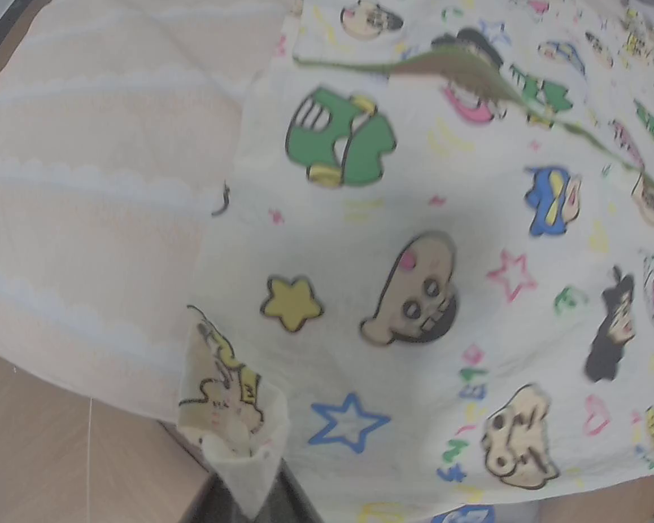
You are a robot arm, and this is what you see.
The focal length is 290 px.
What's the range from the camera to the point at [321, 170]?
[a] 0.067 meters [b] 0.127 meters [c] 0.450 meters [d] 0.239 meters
b
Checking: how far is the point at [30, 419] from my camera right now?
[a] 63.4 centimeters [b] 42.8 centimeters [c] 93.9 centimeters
b
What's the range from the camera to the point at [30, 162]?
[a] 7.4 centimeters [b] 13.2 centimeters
b
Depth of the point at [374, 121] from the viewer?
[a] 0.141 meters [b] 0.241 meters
a
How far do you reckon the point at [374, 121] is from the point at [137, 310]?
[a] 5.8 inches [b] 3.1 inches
a
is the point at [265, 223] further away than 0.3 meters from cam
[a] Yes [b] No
b
